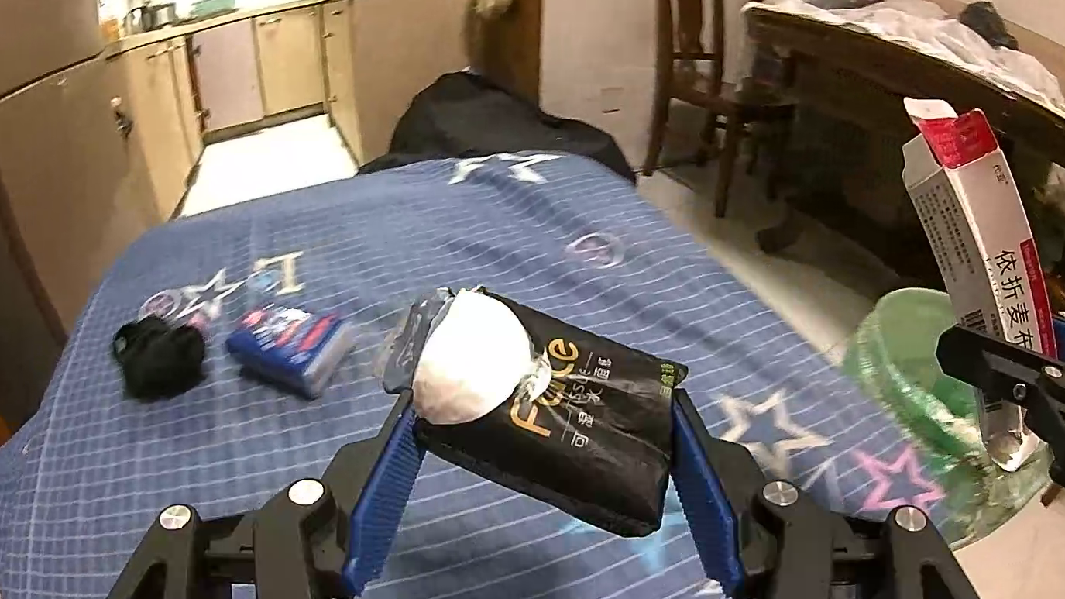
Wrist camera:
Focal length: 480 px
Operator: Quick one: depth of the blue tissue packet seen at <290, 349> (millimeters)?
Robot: 253mm.
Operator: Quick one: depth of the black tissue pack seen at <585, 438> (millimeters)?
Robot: 104mm.
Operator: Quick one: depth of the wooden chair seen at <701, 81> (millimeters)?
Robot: 1703mm.
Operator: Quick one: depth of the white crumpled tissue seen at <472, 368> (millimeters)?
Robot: 110mm.
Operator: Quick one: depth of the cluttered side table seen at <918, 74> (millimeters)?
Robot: 615mm.
